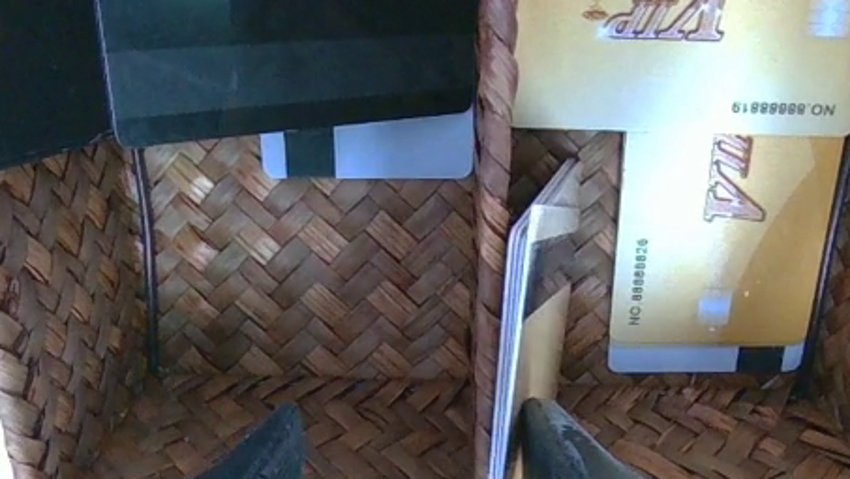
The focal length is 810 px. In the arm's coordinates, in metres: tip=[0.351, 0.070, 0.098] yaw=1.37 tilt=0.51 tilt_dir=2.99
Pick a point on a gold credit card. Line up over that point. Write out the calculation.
Gold credit card: at (727, 196)
Where the gripper would land: (424, 282)
Offset right in the picture: about 0.078 m
Offset up in the picture: about 0.026 m
Picture right, in the arm's axes = (cos(yaw), sin(yaw)) = (cos(1.37), sin(1.37)) = (0.199, 0.980)
Picture up, in the arm's axes = (-sin(yaw), cos(yaw)) = (-0.980, 0.199)
Move = offset right * picture right + offset up * picture up = 0.078 * (0.199, 0.980) + 0.026 * (-0.980, 0.199) = (-0.010, 0.082) m
Target = tip + move = (0.351, 0.070) + (-0.010, 0.082) = (0.341, 0.152) m
Length of the move = sqrt((-0.010)^2 + 0.082^2) = 0.083 m
Lined up before the move (within 0.02 m)? 0.083 >= 0.02, so no
